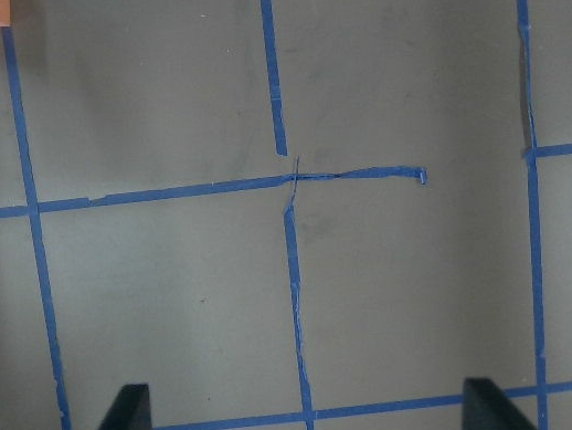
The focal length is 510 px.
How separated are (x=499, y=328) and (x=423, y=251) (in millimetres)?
112

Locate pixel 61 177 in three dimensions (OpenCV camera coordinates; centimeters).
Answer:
(-21.6, -3.6, 48.4)

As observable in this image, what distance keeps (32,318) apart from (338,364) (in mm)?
309

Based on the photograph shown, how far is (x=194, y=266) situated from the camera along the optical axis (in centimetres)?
50.2

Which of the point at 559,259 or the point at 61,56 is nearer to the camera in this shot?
the point at 61,56

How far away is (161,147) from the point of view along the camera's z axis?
19.10 inches

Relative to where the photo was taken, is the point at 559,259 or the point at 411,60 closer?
the point at 411,60

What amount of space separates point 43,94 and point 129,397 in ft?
1.376

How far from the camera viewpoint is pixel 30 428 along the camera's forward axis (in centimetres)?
51.6

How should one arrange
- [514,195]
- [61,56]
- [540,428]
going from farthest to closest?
[540,428]
[514,195]
[61,56]

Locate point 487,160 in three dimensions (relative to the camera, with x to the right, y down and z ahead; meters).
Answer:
(0.194, -0.052, 0.502)

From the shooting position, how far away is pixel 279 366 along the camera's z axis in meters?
0.520

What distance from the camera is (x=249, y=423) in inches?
20.72

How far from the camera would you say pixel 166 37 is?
18.57 inches

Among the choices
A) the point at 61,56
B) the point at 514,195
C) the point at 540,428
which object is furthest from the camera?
the point at 540,428

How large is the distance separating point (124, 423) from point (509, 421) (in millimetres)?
91

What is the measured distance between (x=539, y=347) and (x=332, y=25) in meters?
0.379

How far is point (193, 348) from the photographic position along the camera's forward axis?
0.513m

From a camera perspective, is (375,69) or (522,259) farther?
(522,259)

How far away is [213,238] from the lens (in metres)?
0.499

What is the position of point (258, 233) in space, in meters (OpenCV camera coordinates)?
(-0.027, 0.018, 0.501)

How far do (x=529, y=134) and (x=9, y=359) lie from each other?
0.558 metres

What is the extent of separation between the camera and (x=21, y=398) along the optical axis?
1.678 ft
